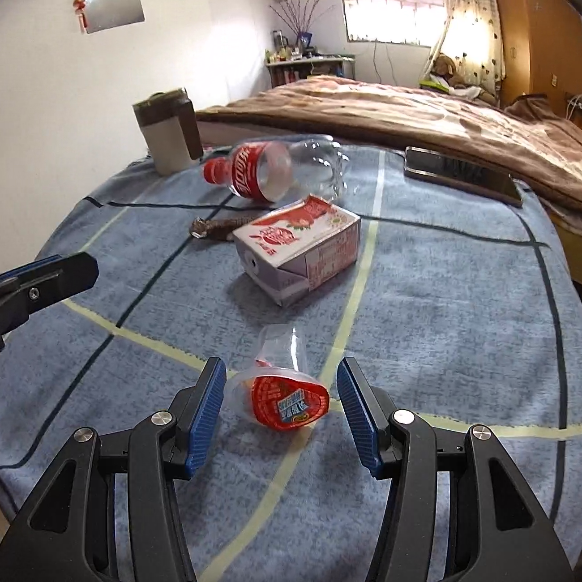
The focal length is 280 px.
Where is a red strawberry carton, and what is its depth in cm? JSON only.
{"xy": [303, 243], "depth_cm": 15.9}
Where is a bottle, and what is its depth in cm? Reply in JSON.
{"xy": [258, 170], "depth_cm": 22.5}
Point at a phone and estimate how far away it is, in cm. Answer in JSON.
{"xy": [423, 164], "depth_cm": 27.3}
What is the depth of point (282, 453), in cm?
11.4
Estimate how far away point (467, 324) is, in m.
0.139
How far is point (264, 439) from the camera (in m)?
0.120
